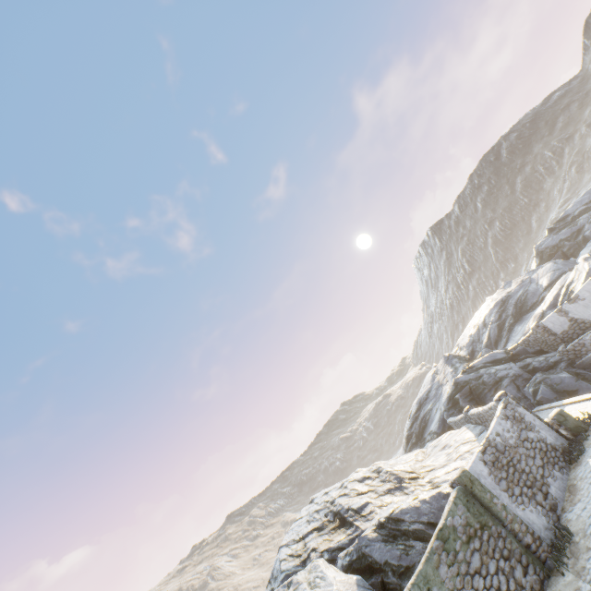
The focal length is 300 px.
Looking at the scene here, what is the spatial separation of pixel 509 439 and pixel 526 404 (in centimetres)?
1046

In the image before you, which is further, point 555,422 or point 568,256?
point 568,256

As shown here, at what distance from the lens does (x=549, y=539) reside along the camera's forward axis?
9.84 m

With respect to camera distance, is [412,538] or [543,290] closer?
[412,538]

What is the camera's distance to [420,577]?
8.31 meters

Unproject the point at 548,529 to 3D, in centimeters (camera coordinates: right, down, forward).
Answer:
(861, 798, 1008)

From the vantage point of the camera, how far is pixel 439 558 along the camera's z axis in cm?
877

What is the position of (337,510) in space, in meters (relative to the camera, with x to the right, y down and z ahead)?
(2.51, 12.85, 17.69)

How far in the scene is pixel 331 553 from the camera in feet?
46.8

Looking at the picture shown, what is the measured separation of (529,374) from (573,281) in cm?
903

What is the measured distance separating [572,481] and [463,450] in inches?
263

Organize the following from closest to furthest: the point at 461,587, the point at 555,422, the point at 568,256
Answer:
the point at 461,587 → the point at 555,422 → the point at 568,256

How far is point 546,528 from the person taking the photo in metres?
10.1

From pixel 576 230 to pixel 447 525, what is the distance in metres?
39.6

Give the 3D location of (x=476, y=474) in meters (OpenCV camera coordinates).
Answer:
(6.78, 6.68, 11.04)

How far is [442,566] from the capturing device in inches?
340

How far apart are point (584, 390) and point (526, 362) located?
3.96 meters

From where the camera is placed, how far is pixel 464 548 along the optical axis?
29.9ft

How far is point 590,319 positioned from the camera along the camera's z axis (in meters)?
19.5

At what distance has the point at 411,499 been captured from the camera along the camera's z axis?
13.3m

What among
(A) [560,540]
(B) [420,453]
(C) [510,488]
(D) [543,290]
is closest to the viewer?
(A) [560,540]

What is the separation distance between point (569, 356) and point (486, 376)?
5284 mm

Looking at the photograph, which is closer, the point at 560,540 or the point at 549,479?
the point at 560,540
